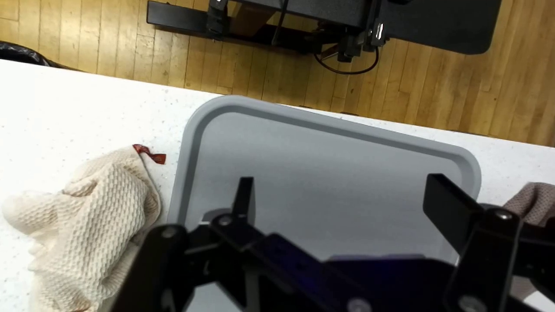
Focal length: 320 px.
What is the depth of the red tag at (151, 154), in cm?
34.9
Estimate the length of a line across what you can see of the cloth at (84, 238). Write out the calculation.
Physical span ≈ 14.3 cm
Opposite edges: (34, 258), (159, 210)
Span in the image = √((159 - 34)² + (258 - 210)²) = 134 px
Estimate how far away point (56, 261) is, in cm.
27.7
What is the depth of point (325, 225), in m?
0.427
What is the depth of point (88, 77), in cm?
33.3
